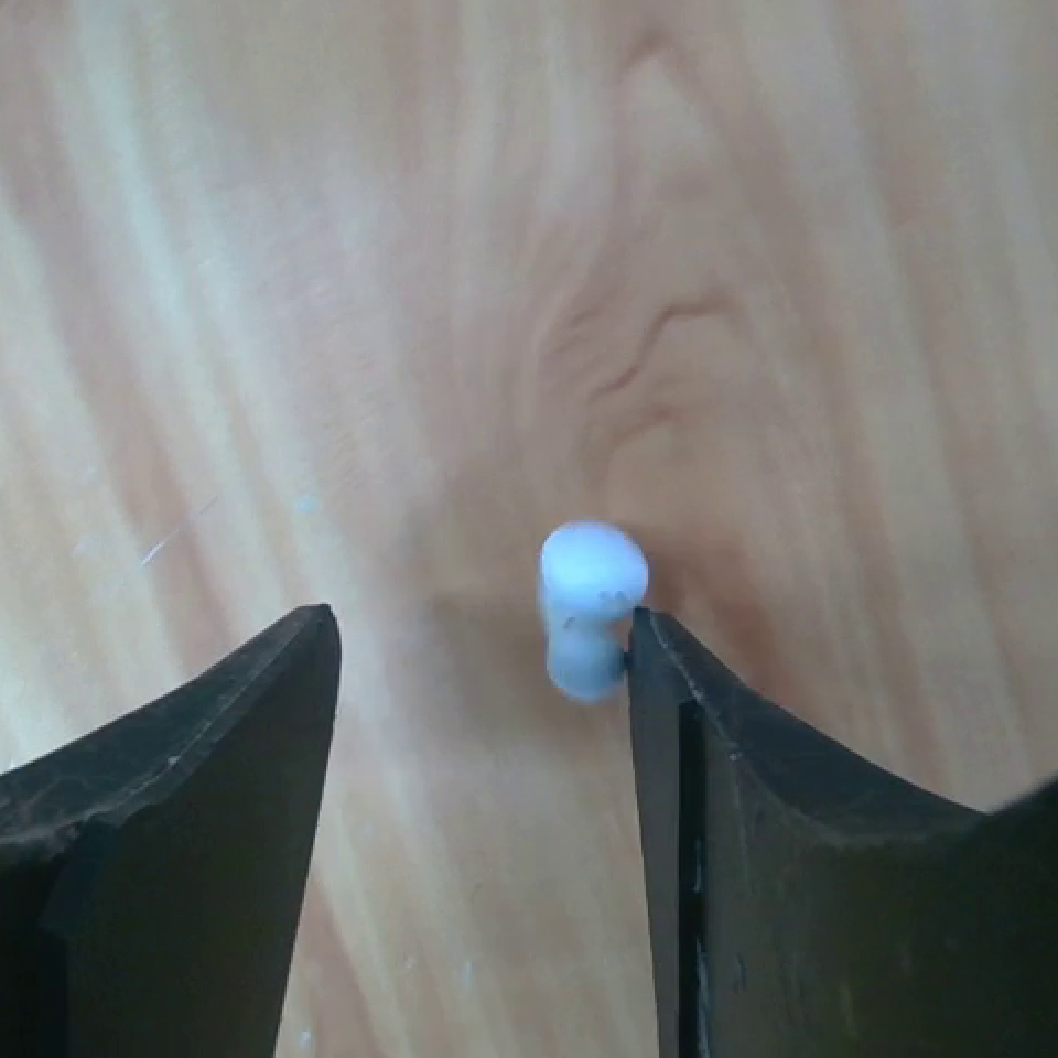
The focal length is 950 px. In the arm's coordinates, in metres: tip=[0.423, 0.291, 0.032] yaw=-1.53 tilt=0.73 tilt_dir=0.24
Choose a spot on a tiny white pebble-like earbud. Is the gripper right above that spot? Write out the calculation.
Tiny white pebble-like earbud: at (591, 563)
Where the gripper would land: (493, 610)
Error right in the picture ≈ 0.018 m
Error up in the picture ≈ 0.010 m
Picture right, in the arm's axes = (cos(yaw), sin(yaw)) = (cos(-1.53), sin(-1.53)) = (0.041, -0.999)
Picture up, in the arm's axes = (-sin(yaw), cos(yaw)) = (0.999, 0.041)
Move = error right · picture right + error up · picture up = 0.018 · (0.041, -0.999) + 0.010 · (0.999, 0.041) = (0.011, -0.018) m
Goal = tip + move = (0.423, 0.291) + (0.011, -0.018) = (0.434, 0.273) m
Length of the move = √(0.011² + (-0.018)²) = 0.021 m
Lined up (within 0.02 m)? 0.021 ≥ 0.02, so no
